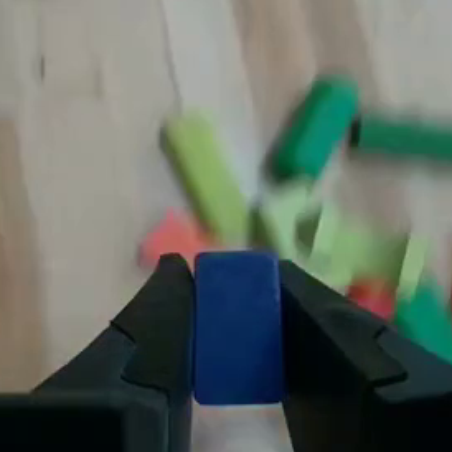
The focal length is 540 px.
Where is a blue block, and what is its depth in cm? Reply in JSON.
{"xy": [236, 276], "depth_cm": 9.0}
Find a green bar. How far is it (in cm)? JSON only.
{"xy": [208, 180], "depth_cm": 29.4}
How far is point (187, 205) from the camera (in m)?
0.304
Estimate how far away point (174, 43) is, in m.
0.324
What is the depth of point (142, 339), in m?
0.070
